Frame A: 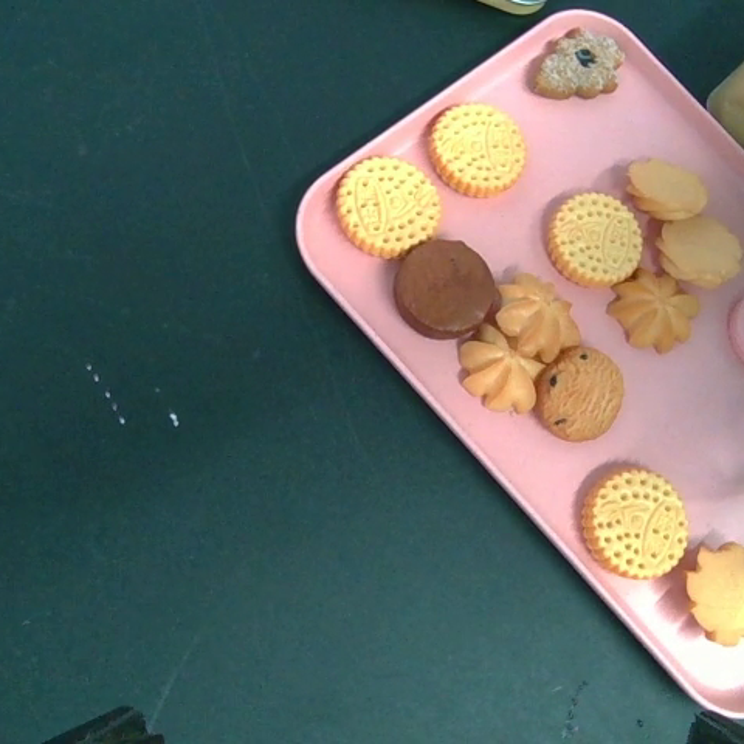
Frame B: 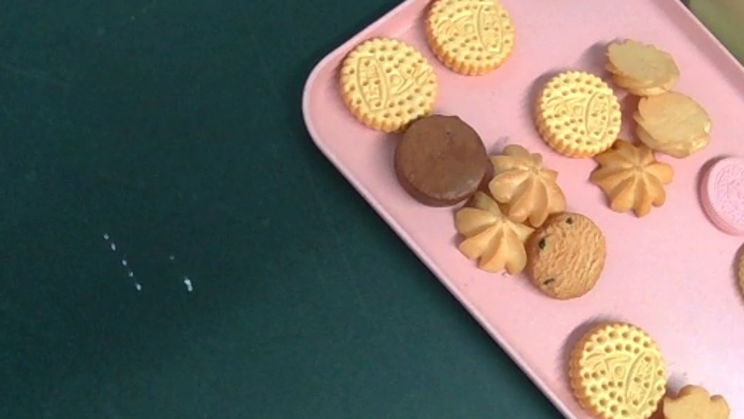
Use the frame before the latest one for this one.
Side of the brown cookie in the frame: right.
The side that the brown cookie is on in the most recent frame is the right.
